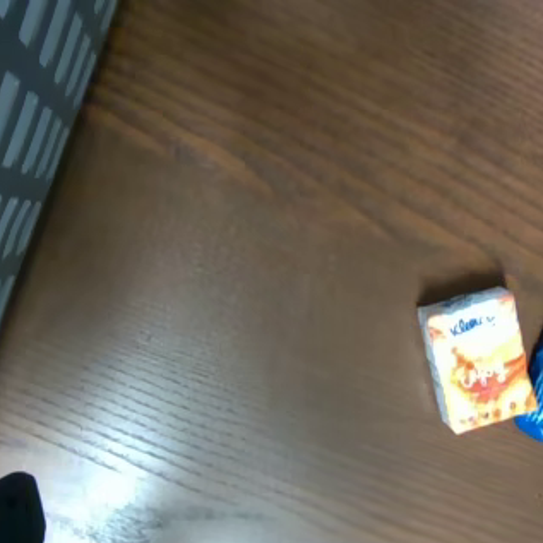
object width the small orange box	2.1 in
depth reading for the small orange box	12.3 in
